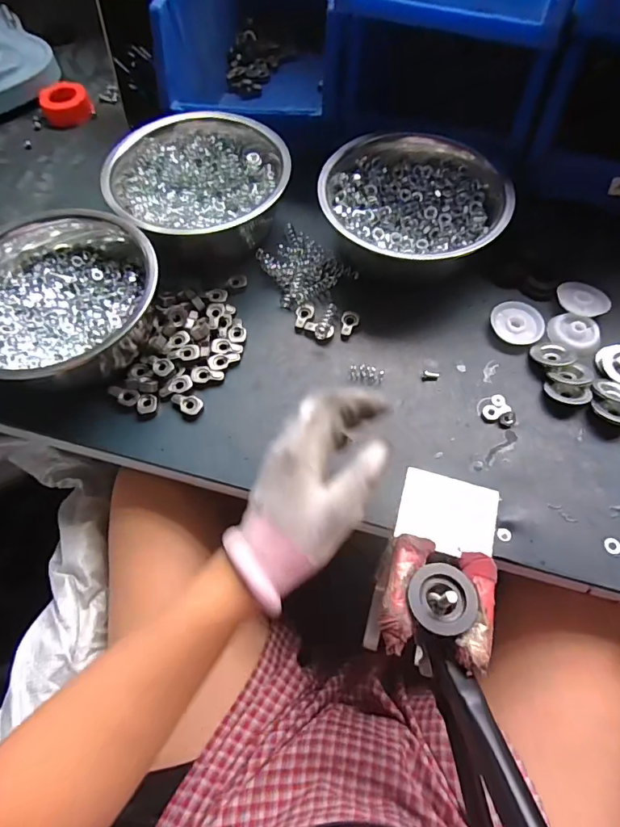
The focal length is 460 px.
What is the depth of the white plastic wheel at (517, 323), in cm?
45.8
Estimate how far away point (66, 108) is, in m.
0.61
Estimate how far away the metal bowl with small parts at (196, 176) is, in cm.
49.8
